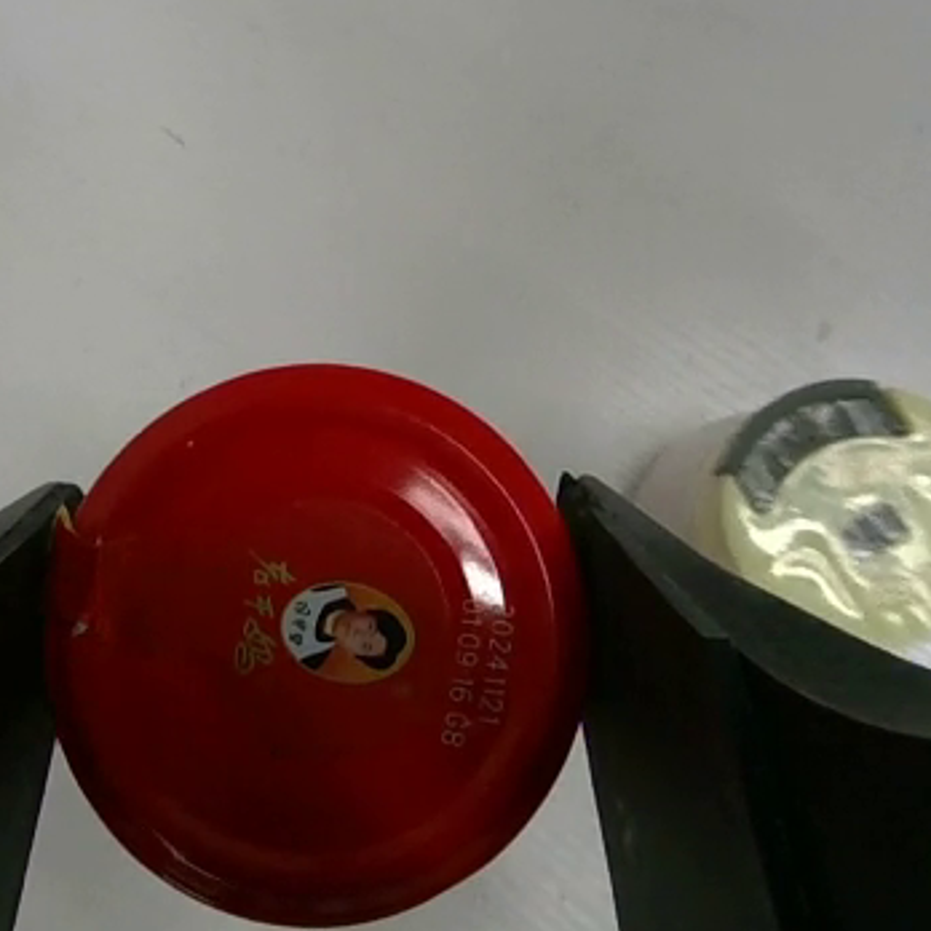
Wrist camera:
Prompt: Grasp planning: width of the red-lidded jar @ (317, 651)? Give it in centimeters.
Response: Somewhere near 6.0 centimetres.

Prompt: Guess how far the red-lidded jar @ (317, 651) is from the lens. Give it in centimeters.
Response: Roughly 11.5 centimetres from the viewpoint.

